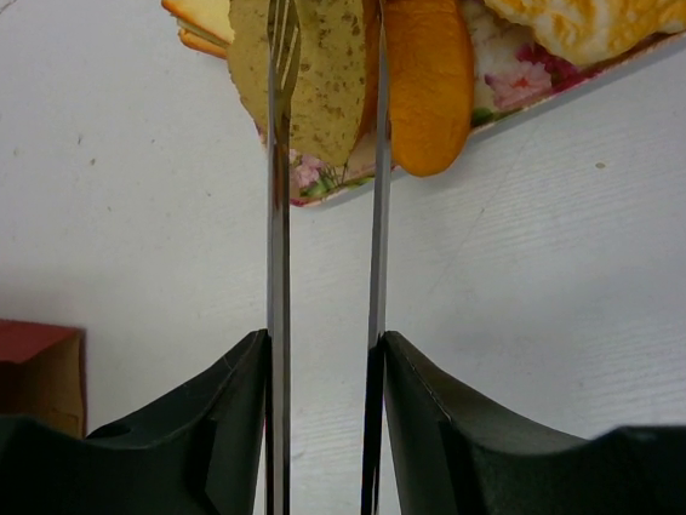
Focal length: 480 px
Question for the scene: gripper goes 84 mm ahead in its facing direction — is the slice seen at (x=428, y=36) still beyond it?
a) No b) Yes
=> b
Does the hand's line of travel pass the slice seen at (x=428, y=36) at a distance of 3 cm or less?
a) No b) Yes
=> a
